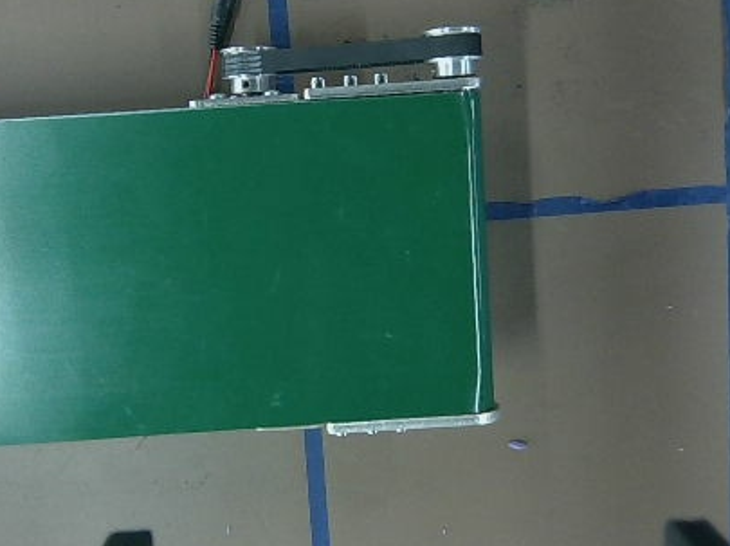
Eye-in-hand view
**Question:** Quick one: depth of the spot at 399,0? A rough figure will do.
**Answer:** 429 mm.

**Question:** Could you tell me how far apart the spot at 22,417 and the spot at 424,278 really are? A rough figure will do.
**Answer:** 197 mm.

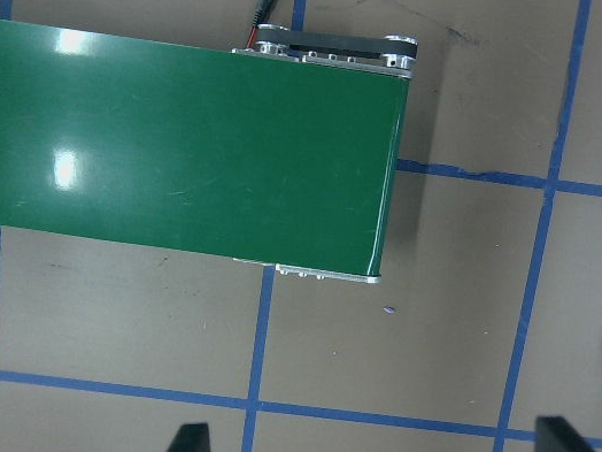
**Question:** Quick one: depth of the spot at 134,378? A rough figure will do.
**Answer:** 502 mm.

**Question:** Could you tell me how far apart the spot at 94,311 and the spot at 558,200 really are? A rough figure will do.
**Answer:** 429 mm.

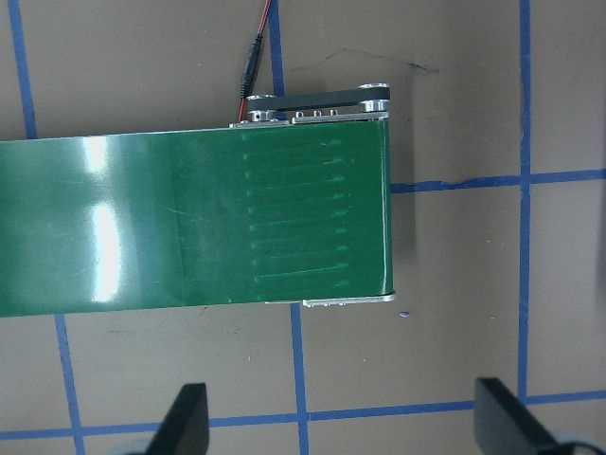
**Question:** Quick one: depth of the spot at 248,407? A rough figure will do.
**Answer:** 472 mm.

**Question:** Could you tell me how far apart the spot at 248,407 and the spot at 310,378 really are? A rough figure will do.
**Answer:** 74 mm.

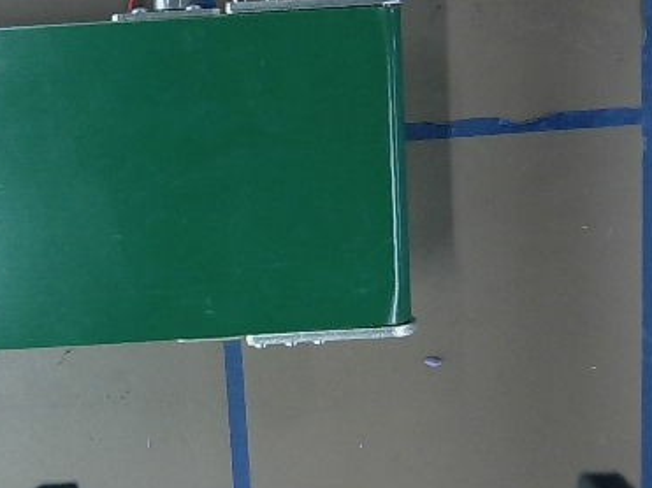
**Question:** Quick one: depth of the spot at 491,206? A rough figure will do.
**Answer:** 459 mm.

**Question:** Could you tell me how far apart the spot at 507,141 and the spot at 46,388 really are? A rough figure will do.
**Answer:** 292 mm.

